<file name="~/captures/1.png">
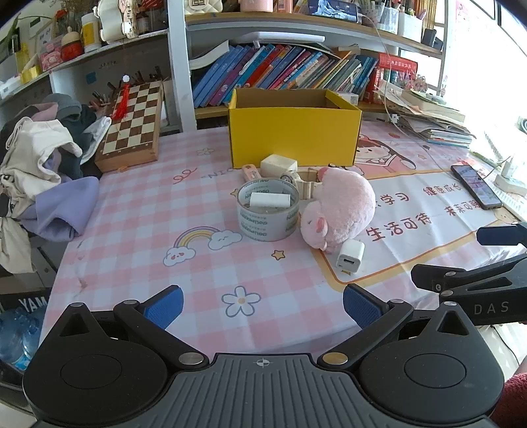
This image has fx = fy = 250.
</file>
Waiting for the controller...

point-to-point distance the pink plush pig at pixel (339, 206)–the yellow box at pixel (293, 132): 19.7 centimeters.
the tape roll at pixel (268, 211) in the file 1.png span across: 7.4 centimeters.
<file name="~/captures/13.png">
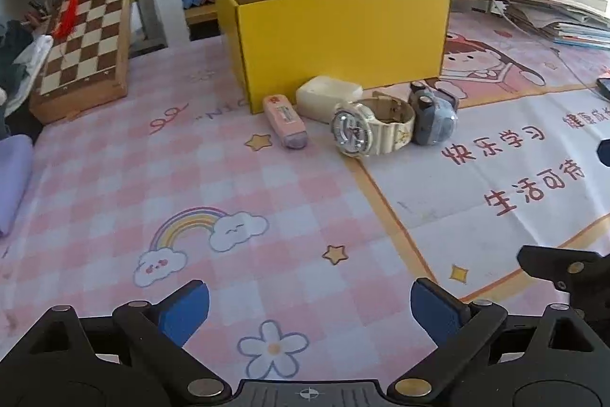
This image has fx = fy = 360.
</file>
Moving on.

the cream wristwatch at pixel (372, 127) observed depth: 26.7 centimeters.
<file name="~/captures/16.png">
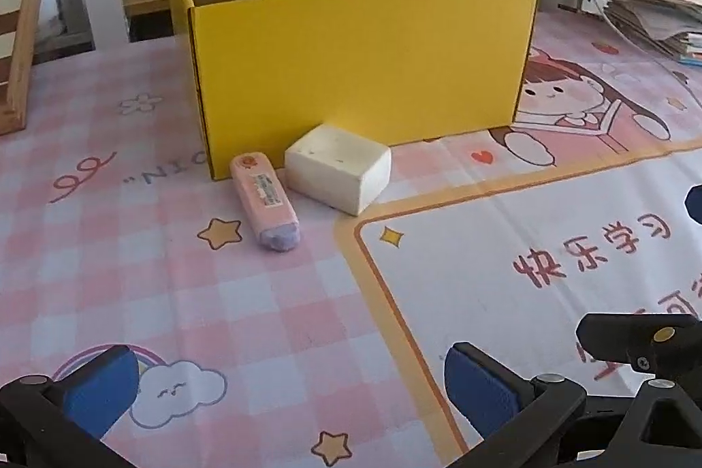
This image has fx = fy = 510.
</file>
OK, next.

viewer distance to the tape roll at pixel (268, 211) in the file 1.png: 30.3 centimeters.
